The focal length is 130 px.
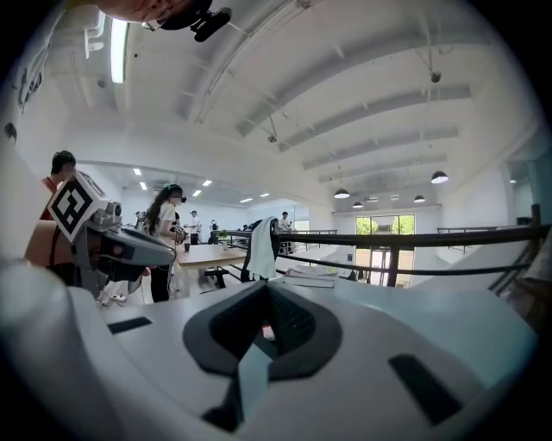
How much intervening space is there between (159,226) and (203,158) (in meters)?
2.195

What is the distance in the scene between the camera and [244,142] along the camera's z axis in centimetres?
334.3

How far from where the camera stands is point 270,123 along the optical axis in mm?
2823

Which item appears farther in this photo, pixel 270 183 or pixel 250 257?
pixel 270 183

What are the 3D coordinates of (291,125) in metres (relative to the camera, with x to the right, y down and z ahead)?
(0.553, -2.509, 2.991)

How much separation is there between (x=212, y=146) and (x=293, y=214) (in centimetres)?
416.2

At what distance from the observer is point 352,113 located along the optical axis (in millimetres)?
2396

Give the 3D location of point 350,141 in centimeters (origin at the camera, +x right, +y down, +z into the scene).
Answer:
(254.8, -251.8, 344.3)

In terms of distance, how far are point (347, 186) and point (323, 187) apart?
1.137 metres

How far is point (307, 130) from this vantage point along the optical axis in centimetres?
324.5

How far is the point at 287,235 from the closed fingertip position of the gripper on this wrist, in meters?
1.118

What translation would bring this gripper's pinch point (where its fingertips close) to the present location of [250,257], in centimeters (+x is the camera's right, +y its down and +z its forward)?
(-17.7, 28.1, 103.9)

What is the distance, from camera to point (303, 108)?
2.494 m

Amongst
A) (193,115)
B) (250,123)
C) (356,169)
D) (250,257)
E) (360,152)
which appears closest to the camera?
(250,257)

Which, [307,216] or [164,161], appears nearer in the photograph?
[164,161]

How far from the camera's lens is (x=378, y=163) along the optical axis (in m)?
3.956

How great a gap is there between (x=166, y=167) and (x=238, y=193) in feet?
11.008

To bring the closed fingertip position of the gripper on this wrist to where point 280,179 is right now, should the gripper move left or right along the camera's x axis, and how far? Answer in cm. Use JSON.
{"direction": "right", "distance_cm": 33.7}

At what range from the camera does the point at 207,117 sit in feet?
7.824

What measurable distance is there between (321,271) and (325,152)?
15.602 ft

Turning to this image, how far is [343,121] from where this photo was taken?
259.5 centimetres

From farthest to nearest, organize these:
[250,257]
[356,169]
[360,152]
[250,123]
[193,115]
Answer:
1. [356,169]
2. [360,152]
3. [250,123]
4. [193,115]
5. [250,257]

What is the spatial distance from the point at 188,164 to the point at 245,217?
3677mm

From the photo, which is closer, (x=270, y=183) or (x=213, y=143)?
(x=213, y=143)

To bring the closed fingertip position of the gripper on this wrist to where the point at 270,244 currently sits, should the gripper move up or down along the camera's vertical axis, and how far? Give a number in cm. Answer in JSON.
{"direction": "down", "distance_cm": 13.5}

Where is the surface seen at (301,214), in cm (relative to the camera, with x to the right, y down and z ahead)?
(136.2, -23.3, 576.7)

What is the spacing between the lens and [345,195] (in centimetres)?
399.8
